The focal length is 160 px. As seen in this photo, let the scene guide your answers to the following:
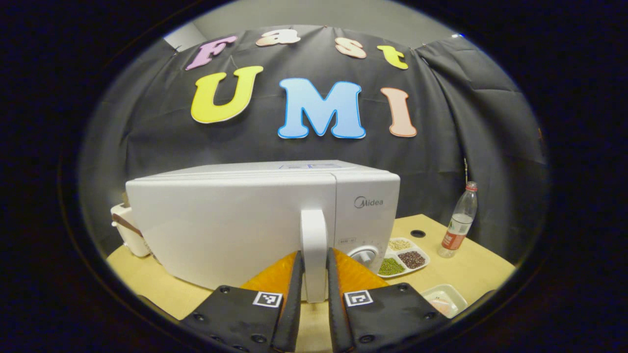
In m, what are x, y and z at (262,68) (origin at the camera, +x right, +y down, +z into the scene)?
(-0.216, -0.538, 0.475)

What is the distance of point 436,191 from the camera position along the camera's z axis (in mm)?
625

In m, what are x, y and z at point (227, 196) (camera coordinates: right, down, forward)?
(-0.080, 0.017, 0.129)

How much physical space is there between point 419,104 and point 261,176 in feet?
2.85

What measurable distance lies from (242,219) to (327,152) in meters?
0.48

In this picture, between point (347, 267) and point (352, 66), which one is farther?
point (352, 66)

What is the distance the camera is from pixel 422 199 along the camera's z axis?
0.63m

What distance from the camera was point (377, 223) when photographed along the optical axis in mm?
155

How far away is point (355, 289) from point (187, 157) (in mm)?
675

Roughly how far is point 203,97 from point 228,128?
0.770 feet

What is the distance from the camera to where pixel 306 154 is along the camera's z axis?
0.56 metres

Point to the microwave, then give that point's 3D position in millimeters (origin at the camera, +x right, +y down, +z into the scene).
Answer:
[235, 225], at (-76, 51, 134)

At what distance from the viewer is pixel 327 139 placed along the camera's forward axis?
22.13 inches

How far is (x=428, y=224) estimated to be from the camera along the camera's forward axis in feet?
1.41

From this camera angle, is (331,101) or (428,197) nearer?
(331,101)

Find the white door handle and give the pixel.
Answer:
(314, 252)

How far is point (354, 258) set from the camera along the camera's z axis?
154mm

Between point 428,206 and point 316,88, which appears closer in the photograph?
point 316,88

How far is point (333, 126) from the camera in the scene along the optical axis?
56.1 centimetres
